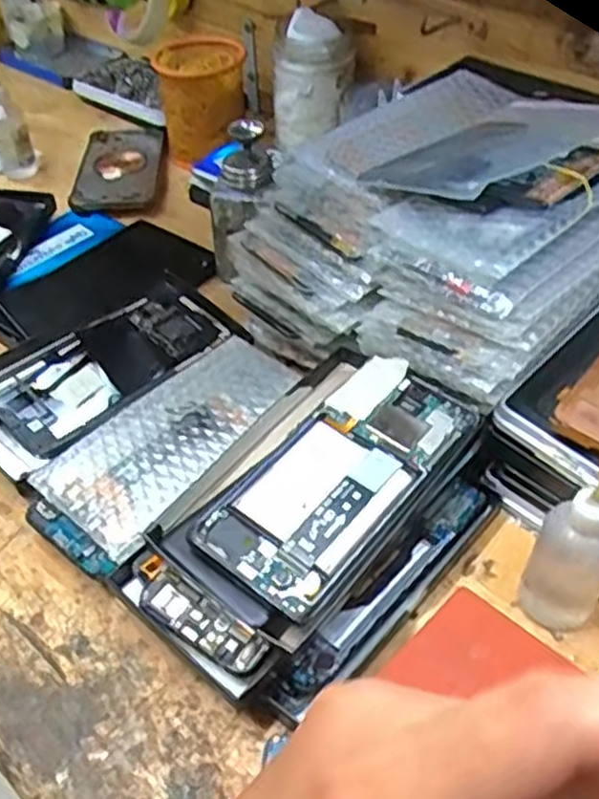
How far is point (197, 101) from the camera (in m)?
0.696
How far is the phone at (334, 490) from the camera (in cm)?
39.1
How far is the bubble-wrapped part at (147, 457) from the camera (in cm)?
47.3
